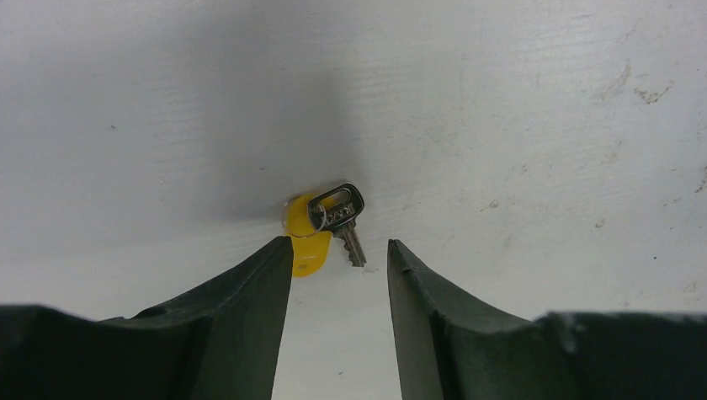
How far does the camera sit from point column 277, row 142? 0.140 m.
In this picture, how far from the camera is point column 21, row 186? 0.129 m.
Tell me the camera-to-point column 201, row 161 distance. 0.138 m.
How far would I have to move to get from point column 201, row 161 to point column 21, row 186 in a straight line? 0.063 m.
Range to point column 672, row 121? 0.174 m.
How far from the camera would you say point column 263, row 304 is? 0.104 m.
